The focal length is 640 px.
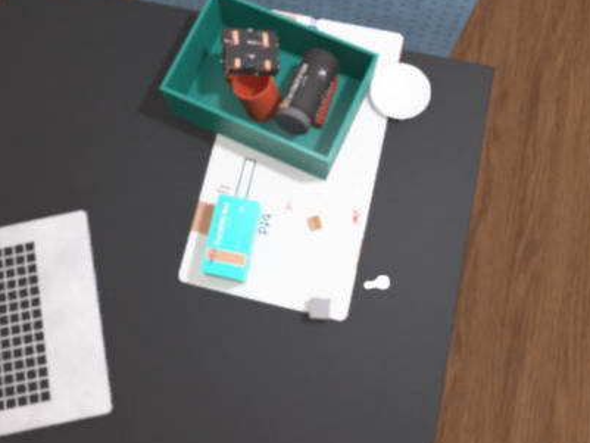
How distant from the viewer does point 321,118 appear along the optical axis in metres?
1.100

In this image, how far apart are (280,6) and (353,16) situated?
0.213 meters

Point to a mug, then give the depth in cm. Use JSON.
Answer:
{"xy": [252, 87], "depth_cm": 111.5}

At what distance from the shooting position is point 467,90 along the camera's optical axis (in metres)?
1.142

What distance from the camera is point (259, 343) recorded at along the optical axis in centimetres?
106.5

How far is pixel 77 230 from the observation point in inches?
42.87

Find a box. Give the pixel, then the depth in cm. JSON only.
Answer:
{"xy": [231, 239], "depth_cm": 102.0}

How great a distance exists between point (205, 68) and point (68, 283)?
0.447 metres

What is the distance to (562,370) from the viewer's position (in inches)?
73.98

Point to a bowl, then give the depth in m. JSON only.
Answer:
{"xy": [400, 90], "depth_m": 1.136}

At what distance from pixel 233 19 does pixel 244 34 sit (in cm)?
11.7

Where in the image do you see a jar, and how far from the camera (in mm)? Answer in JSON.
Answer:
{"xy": [306, 91], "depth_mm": 1023}

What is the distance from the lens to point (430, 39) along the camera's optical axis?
1802 millimetres

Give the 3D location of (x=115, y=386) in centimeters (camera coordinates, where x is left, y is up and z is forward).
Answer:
(29.3, -26.7, 105.4)

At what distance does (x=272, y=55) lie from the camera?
1033mm

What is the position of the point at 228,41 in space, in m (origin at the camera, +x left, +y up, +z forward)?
(0.107, 0.289, 1.013)

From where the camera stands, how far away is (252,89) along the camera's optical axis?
1.119 metres

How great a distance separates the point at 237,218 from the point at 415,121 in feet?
1.196
